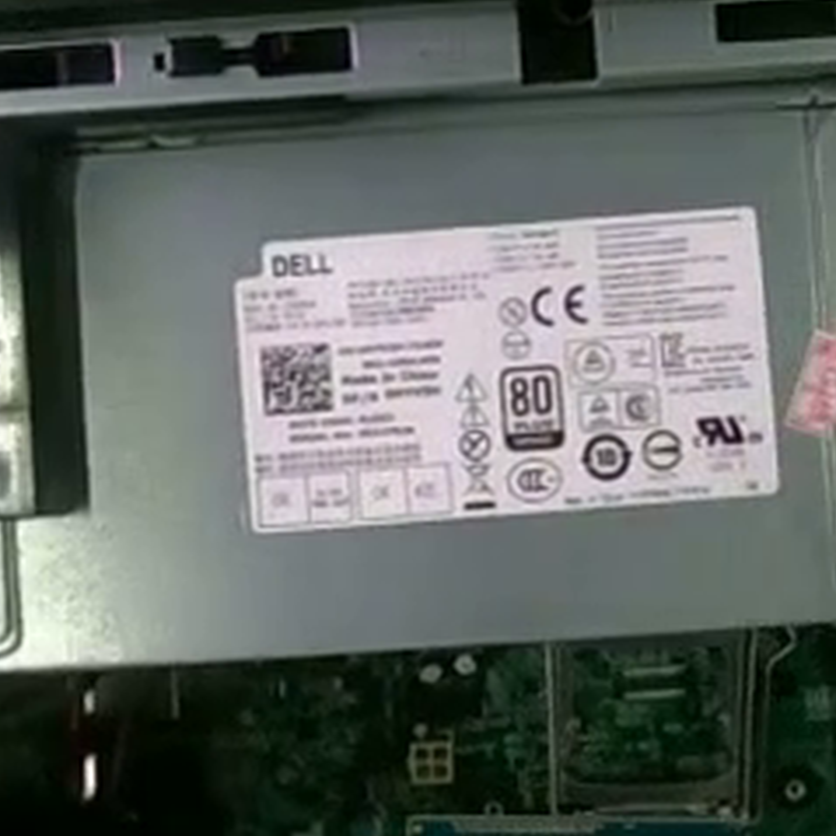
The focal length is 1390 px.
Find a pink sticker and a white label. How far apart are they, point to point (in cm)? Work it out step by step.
Pink sticker: pixel (820, 386), depth ≈ 20.4 cm
White label: pixel (505, 365), depth ≈ 20.4 cm
Offset across the image ≈ 4.7 cm
Depth offset = 20.4 − 20.4 = 0.0 cm
Total distance = √(offset across the image² + depth offset²) = √(4.7² + 0.0²) = 4.7 cm
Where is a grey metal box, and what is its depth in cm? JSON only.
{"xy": [428, 547], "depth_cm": 20.3}
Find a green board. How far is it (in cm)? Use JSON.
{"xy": [292, 792], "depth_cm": 34.4}
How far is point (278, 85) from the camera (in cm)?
19.5
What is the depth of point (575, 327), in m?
0.204
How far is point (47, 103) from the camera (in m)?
0.195
